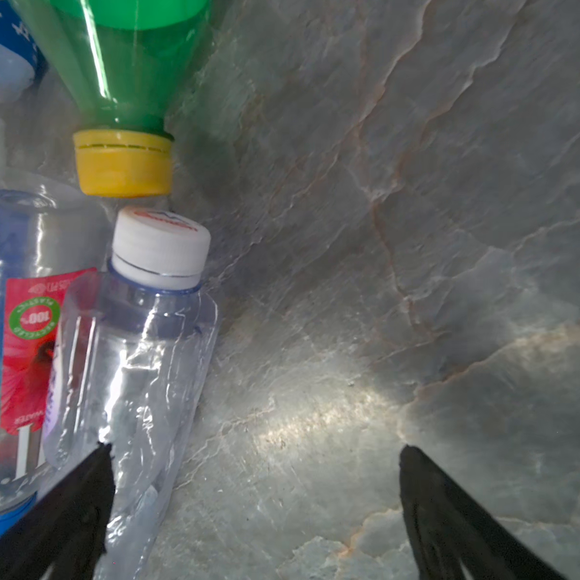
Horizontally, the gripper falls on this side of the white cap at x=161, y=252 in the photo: right
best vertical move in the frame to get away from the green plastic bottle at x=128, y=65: down
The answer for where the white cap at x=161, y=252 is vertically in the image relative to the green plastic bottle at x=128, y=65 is down.
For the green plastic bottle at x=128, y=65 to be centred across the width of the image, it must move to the right.
